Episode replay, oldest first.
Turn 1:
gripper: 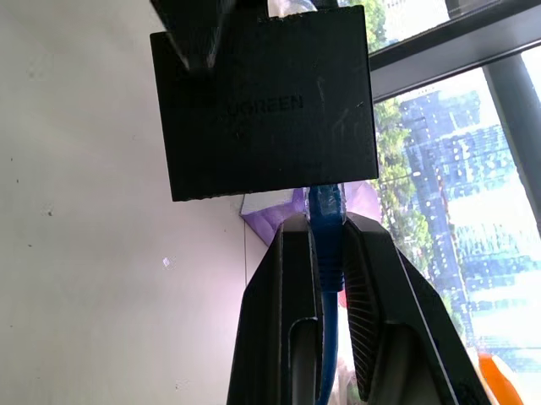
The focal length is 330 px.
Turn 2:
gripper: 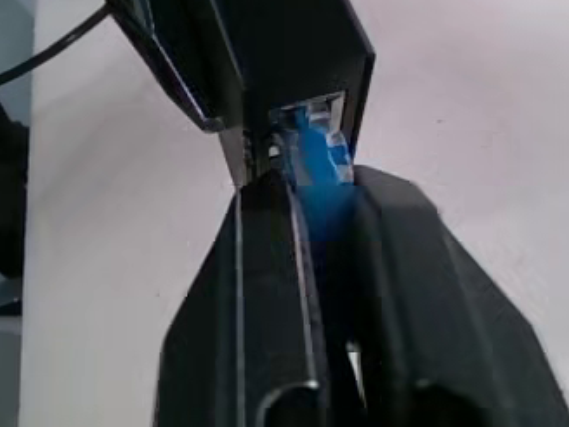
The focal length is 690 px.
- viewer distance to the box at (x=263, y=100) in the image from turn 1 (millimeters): 86
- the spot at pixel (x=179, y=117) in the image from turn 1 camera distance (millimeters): 85
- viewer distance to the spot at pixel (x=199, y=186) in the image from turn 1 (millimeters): 86
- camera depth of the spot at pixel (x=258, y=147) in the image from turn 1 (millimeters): 86
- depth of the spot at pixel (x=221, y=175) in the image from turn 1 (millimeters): 86
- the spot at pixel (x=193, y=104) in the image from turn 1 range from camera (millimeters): 84
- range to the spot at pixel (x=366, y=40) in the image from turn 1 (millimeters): 85
